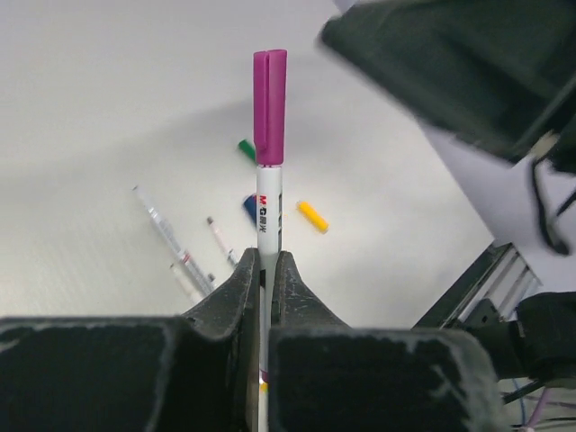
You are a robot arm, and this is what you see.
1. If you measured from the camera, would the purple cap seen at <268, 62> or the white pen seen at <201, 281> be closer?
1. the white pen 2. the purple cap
2
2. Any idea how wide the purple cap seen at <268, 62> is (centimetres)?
1.1 cm
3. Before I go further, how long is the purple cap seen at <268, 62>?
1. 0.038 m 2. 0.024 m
1
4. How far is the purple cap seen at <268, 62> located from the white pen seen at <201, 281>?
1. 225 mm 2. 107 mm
1
